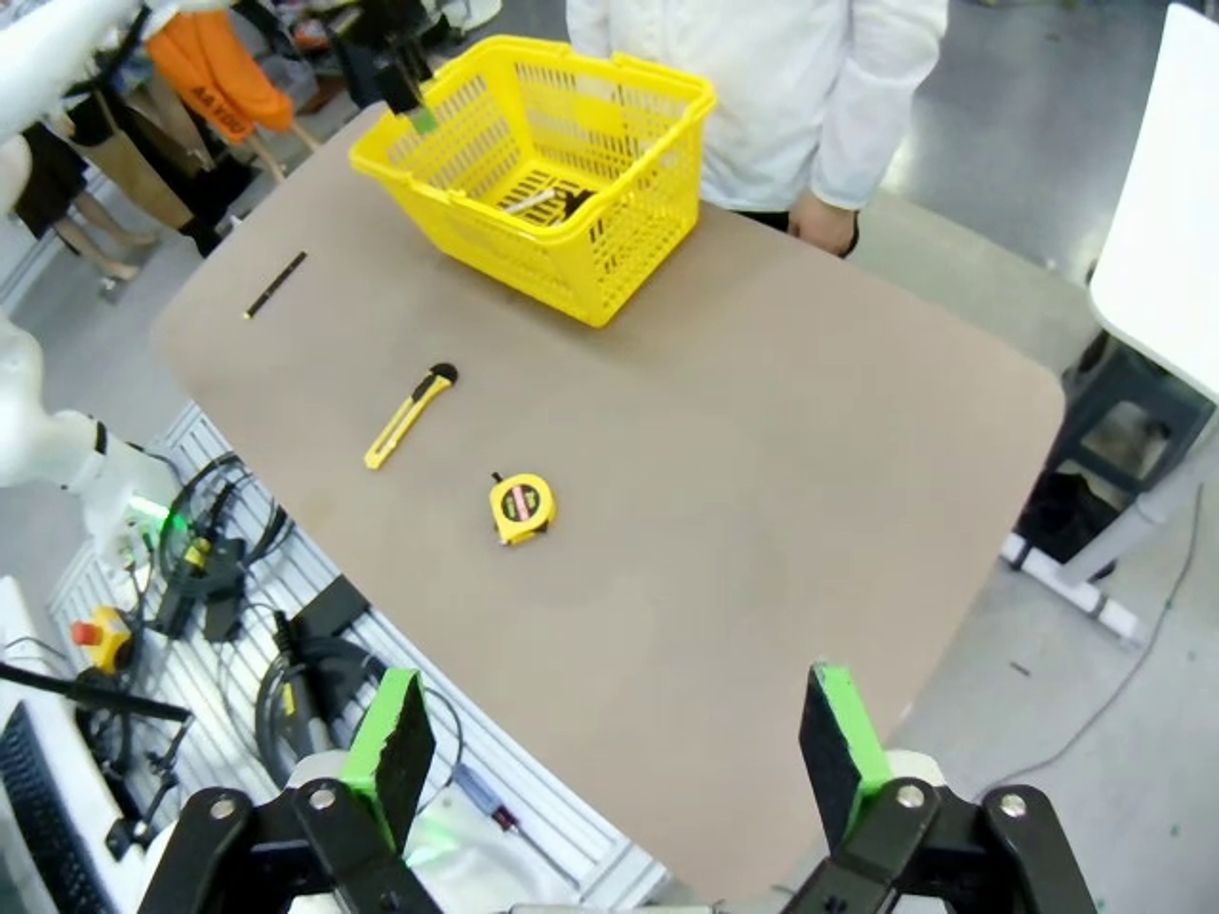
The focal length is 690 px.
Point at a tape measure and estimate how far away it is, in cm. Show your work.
Location: (519, 503)
Opposite edges: (517, 474), (529, 538)
Size in pixels = sqrt((529 - 517)**2 + (538 - 474)**2) = 65 px
Actual size ~ 6.4 cm
Distance from the camera = focal length * actual size / size in pixels = 690 * 6.4 / 65 = 67.9 cm
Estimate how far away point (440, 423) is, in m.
0.733
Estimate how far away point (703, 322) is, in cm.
71.6
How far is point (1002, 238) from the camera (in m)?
1.794
